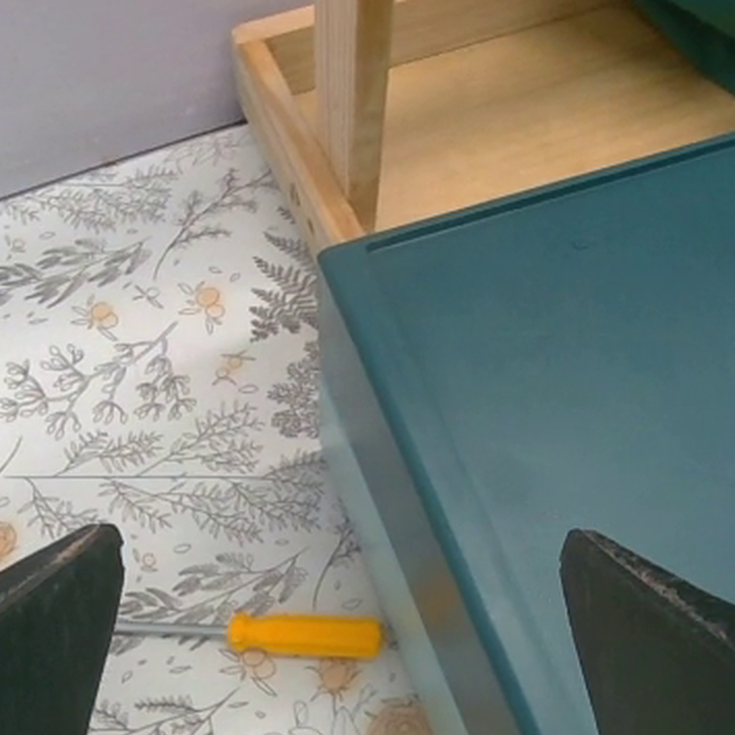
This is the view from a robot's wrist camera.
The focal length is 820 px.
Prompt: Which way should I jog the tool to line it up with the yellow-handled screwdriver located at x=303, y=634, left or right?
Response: Left

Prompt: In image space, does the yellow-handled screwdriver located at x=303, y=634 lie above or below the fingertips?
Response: Below

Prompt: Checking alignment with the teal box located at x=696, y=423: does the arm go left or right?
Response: Right

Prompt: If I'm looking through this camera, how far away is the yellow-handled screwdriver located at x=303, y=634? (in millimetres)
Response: 357 mm

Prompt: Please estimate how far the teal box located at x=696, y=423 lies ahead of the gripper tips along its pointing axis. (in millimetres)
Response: 80 mm

